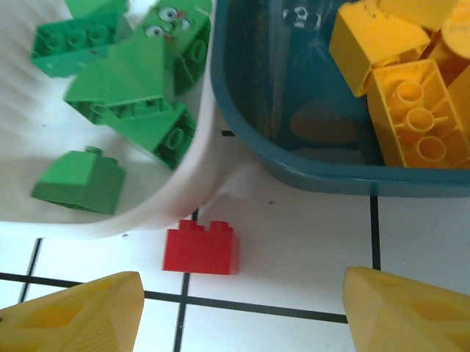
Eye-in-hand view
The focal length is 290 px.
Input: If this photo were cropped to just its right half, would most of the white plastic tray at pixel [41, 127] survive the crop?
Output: No.
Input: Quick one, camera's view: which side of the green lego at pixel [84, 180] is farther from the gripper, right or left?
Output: Left.
